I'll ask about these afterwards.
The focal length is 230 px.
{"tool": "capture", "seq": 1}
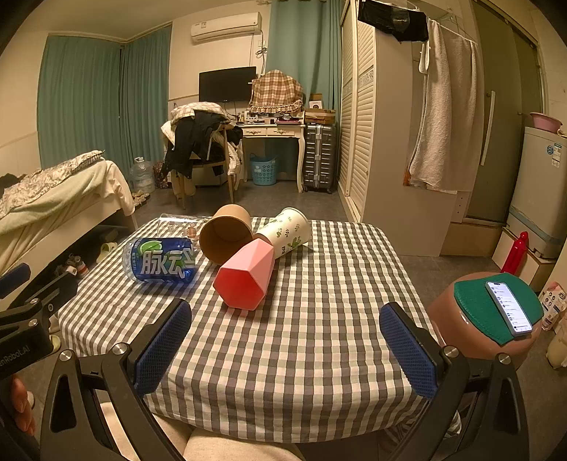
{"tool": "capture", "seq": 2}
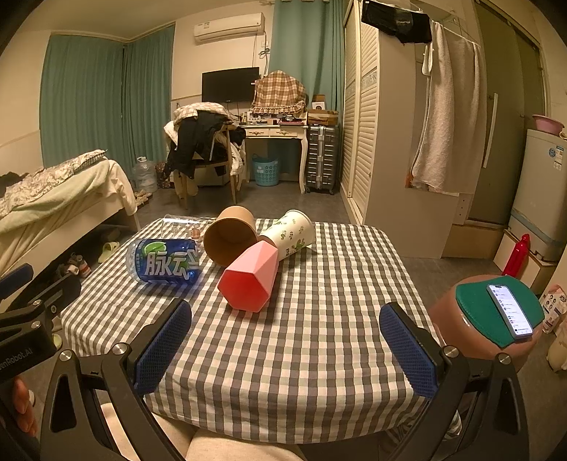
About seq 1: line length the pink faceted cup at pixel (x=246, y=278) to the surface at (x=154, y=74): 3.612 m.
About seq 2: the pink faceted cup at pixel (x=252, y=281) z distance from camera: 0.254 m.
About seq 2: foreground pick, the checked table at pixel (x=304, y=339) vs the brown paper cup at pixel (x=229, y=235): The checked table.
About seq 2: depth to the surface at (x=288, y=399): 0.170 m.
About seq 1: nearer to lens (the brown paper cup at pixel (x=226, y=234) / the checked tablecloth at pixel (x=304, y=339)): The checked tablecloth.
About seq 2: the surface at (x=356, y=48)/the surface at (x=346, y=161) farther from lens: The surface at (x=346, y=161).
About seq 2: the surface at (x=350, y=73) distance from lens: 1.741 m.
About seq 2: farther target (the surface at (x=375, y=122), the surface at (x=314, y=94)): The surface at (x=314, y=94).
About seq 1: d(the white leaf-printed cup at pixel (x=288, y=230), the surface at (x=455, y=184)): 1.202 m.
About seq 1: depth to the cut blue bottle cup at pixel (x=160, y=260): 0.284 m.
